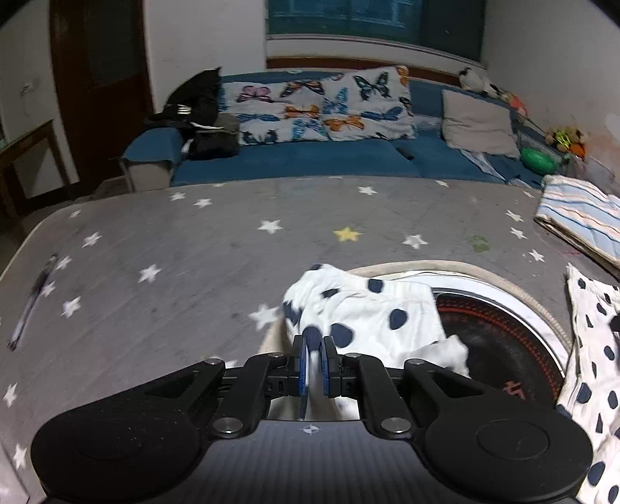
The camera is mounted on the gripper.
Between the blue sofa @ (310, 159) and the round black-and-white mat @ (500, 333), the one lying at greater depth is the blue sofa.
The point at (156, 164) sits 3 ft from the camera.
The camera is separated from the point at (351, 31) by 6 ft.
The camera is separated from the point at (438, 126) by 5 ft.
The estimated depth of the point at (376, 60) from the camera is 6 ft.
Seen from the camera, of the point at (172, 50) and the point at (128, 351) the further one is the point at (172, 50).
